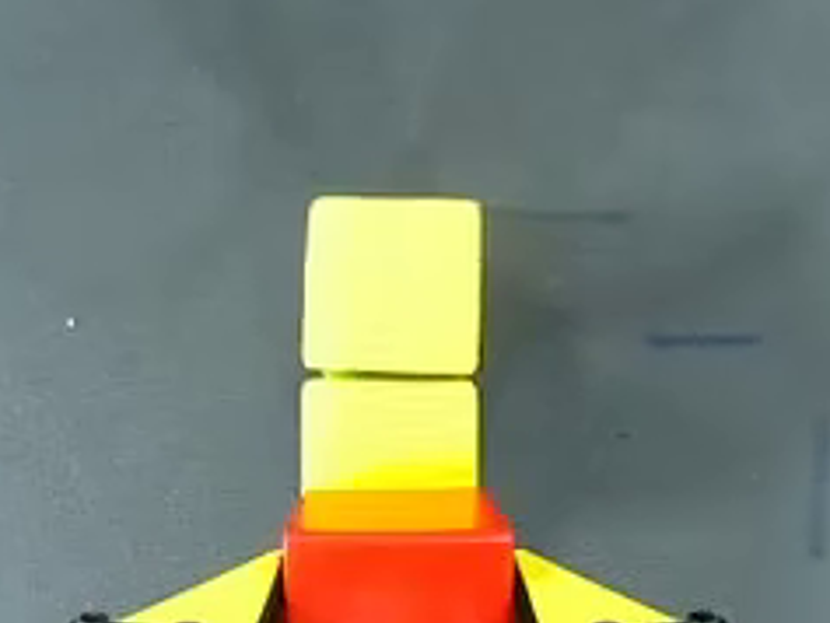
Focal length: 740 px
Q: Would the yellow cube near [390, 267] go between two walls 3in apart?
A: Yes
